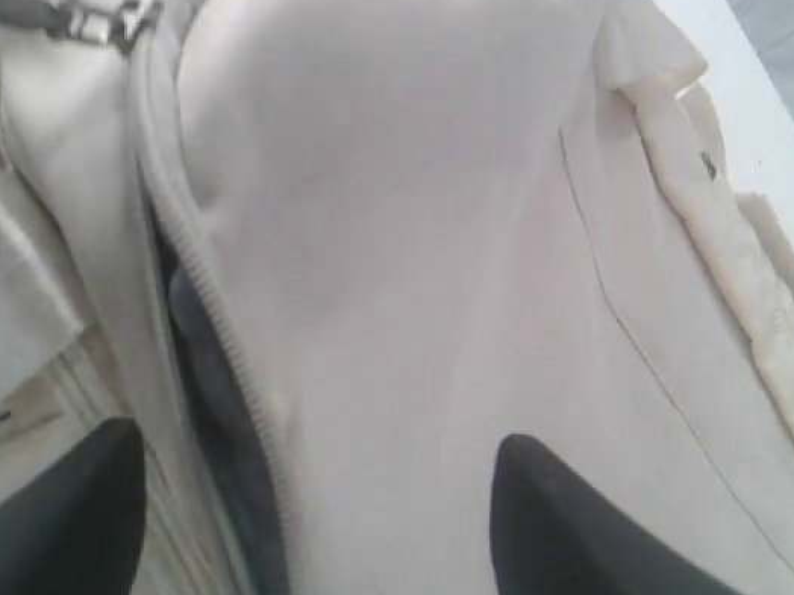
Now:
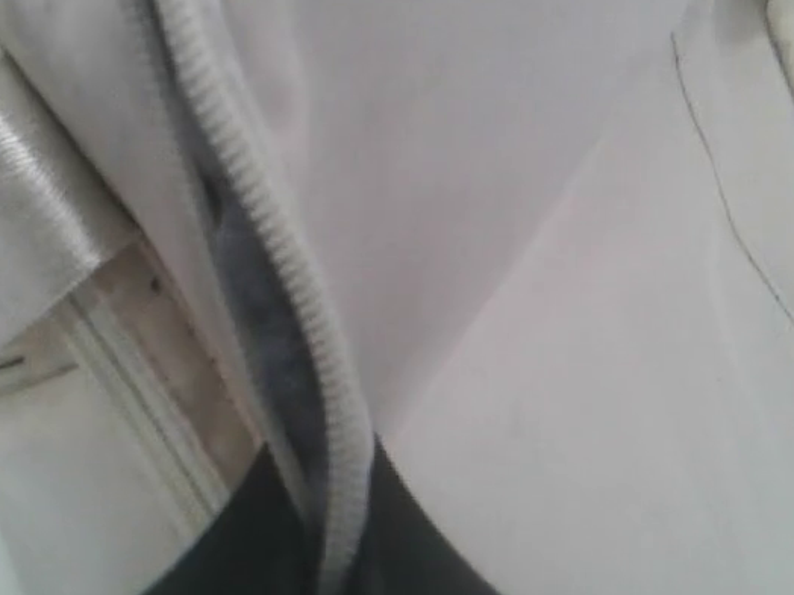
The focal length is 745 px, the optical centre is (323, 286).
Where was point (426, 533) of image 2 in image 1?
on the gripper
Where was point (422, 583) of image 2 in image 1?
on the gripper
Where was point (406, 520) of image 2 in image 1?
on the gripper
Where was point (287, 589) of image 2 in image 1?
on the gripper
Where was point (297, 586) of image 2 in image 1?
on the gripper
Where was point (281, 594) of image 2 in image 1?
on the gripper
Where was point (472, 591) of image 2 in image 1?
on the gripper
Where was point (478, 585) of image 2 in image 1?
on the gripper
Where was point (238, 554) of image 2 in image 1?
on the gripper
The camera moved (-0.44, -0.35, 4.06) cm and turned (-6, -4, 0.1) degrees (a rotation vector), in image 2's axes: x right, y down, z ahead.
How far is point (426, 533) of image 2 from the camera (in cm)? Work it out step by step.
In image 1: it moves with the camera, so can't triangulate
Estimated depth ≈ 8.7 cm
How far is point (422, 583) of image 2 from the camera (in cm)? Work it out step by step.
In image 1: it moves with the camera, so can't triangulate
Estimated depth ≈ 7.5 cm
